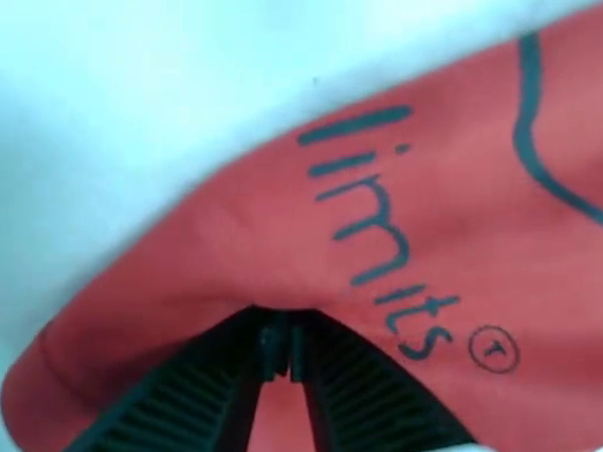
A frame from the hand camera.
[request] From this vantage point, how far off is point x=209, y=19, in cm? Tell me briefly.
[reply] The camera is separated from point x=209, y=19 by 10.2 cm.
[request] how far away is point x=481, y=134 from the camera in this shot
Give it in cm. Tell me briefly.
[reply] Point x=481, y=134 is at a depth of 11.1 cm.
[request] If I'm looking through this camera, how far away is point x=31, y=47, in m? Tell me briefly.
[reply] The camera sees point x=31, y=47 at a depth of 0.103 m.
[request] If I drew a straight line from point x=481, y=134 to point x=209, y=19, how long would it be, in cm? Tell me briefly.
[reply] The Euclidean distance from point x=481, y=134 to point x=209, y=19 measures 6.0 cm.
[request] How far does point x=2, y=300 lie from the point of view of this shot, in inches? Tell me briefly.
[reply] Point x=2, y=300 lies at roughly 5.4 in from the camera.
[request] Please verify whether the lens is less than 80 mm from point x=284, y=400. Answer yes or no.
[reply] No.
